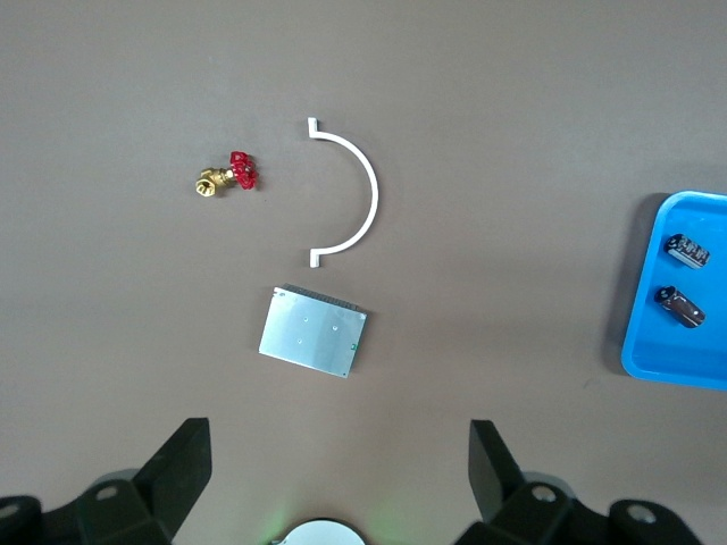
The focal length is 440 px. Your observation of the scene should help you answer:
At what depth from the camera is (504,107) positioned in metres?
0.58

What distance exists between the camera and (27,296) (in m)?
0.65

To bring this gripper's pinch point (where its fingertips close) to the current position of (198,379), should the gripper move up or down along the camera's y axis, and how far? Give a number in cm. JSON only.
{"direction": "down", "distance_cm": 9.3}

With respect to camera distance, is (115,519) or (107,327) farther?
(107,327)

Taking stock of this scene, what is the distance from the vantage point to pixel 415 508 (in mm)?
693

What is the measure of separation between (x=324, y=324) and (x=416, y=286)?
0.461 ft

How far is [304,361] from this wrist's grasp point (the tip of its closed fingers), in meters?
0.46

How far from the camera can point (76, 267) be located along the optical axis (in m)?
0.64

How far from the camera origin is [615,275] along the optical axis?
2.030 ft

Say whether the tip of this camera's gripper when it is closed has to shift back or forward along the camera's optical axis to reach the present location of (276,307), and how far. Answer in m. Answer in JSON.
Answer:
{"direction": "forward", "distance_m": 0.441}

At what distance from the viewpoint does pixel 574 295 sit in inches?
24.63

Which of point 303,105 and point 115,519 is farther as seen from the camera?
point 303,105

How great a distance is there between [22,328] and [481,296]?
68.5cm

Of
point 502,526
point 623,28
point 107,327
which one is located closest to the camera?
point 502,526

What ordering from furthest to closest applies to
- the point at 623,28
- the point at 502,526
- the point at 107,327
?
the point at 107,327 → the point at 623,28 → the point at 502,526

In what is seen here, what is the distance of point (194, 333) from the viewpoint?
2.139 ft

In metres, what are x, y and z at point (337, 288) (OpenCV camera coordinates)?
(-0.042, 0.017, 0.633)

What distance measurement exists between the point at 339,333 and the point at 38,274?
0.45 m

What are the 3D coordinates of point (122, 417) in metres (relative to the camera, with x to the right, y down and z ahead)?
(-0.381, 0.218, 0.679)

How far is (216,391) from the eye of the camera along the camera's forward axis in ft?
2.19

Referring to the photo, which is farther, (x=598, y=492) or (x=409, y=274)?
(x=598, y=492)

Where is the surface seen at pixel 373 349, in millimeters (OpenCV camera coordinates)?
(9, 106, 648)

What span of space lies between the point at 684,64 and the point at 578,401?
18.87 inches

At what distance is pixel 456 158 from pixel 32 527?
0.58m

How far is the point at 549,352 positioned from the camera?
642 millimetres

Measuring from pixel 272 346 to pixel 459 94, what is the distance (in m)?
0.43

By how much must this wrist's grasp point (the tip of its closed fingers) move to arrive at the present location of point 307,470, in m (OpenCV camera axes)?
(-0.084, 0.241, 0.522)
